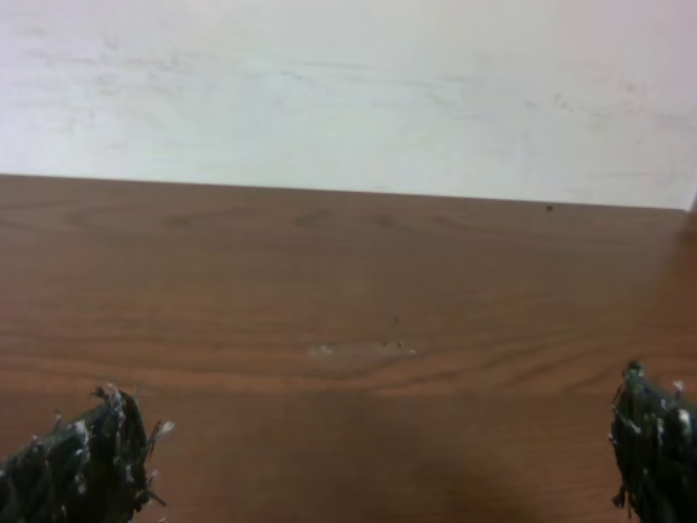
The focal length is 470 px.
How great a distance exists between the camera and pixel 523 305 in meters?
0.425

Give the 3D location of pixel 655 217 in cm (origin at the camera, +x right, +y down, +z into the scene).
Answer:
(42.7, -6.1, 63.4)

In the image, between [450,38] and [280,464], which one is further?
[450,38]

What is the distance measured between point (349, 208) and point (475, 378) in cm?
29.2

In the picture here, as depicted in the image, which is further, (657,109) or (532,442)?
(657,109)

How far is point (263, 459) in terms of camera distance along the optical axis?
0.274m

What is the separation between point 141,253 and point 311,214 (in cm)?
18.8

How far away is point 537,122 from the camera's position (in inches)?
23.03

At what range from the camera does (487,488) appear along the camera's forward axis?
0.266m

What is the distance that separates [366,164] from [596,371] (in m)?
0.356

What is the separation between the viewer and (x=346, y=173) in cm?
59.6

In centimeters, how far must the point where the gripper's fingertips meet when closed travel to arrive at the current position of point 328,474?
19.5

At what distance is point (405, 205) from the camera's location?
23.31 inches

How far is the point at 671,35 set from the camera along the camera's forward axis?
548 mm

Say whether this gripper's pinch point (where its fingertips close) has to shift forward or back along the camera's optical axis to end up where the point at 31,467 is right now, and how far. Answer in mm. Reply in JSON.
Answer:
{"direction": "back", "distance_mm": 24}

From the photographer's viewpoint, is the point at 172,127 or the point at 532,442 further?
the point at 172,127

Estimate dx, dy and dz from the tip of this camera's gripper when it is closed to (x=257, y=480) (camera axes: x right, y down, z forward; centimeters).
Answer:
(-5.4, 8.7, 16.8)

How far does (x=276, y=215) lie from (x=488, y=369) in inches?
11.72

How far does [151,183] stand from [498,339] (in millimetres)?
446

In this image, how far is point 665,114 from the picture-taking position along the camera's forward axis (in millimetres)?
595

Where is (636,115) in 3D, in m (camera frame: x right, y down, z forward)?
(0.375, -0.190, 0.592)

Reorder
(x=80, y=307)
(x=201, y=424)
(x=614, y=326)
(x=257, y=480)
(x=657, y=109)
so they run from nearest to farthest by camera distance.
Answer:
(x=257, y=480)
(x=201, y=424)
(x=80, y=307)
(x=614, y=326)
(x=657, y=109)

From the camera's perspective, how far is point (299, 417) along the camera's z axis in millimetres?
301

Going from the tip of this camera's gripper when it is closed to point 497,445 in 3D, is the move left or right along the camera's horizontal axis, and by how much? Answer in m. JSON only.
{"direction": "right", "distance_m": 0.090}

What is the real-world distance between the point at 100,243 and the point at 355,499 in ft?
1.149

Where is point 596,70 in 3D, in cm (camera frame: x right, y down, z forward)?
(30.4, -23.4, 56.0)

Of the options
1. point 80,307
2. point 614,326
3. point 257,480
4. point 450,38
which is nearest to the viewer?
point 257,480
